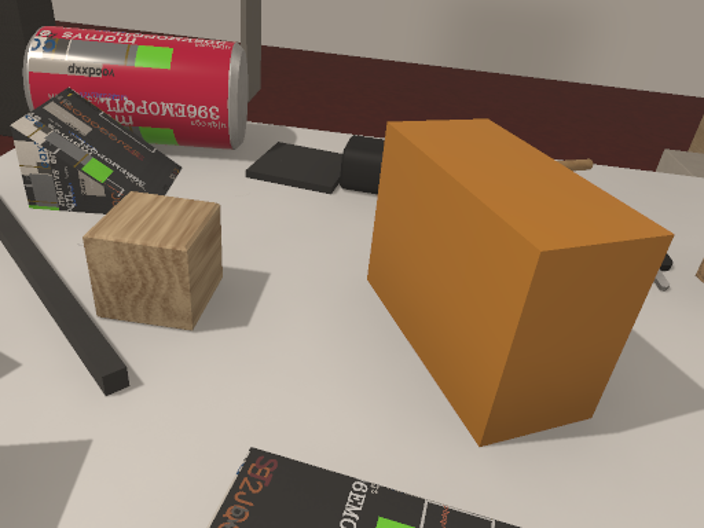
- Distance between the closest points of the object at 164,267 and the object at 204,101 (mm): 120
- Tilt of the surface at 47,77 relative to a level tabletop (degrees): 69
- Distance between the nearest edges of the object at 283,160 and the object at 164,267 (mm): 104
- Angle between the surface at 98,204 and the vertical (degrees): 0
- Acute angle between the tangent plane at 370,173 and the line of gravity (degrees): 0
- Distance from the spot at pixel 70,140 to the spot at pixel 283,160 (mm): 122
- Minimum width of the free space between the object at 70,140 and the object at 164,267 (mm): 47
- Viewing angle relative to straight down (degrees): 58
